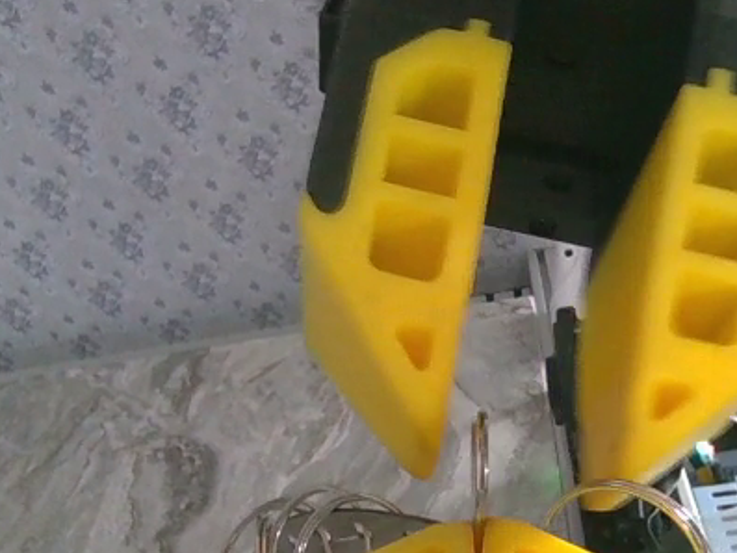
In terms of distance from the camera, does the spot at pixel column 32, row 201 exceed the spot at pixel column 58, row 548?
Yes
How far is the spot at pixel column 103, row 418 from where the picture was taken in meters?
Roughly 0.740 m
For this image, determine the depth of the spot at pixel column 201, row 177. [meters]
Roughly 0.781 m
